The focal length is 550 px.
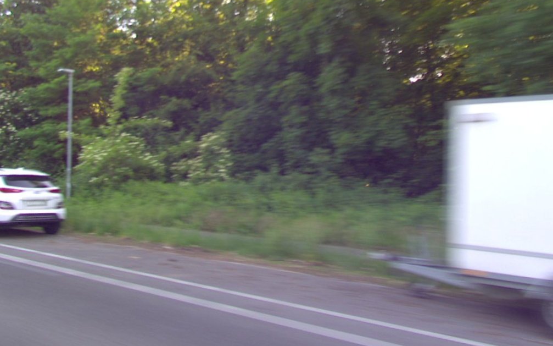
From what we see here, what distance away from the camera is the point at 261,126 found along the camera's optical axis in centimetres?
2311

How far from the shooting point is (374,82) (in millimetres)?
17820

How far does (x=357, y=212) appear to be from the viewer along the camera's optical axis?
1408 cm

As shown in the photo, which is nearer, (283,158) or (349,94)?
(349,94)

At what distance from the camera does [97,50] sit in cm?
2642

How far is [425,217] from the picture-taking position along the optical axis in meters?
13.2

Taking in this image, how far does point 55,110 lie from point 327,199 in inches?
632

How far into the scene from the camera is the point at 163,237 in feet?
39.8

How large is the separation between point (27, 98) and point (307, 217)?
18.0 m

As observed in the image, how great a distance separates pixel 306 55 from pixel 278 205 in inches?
265

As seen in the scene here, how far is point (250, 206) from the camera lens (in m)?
15.8

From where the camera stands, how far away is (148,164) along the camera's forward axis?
2114cm

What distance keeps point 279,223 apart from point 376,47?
31.2ft

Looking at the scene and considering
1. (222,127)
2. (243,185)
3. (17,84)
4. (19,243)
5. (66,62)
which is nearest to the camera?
(19,243)

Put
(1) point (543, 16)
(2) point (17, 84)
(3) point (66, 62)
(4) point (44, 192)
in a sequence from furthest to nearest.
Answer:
1. (2) point (17, 84)
2. (3) point (66, 62)
3. (4) point (44, 192)
4. (1) point (543, 16)

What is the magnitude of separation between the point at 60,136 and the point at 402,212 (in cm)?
1590

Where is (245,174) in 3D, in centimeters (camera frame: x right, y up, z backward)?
(-116, -4, -2039)

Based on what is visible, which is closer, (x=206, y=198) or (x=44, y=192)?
(x=44, y=192)

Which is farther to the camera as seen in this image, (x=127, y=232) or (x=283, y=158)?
(x=283, y=158)

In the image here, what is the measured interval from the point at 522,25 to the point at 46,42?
2394cm

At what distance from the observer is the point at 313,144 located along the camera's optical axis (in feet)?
66.6

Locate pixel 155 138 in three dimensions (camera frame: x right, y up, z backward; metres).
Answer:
(-5.78, 1.60, -25.85)

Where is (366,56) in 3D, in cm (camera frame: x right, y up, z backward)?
(342, 433, -2099)
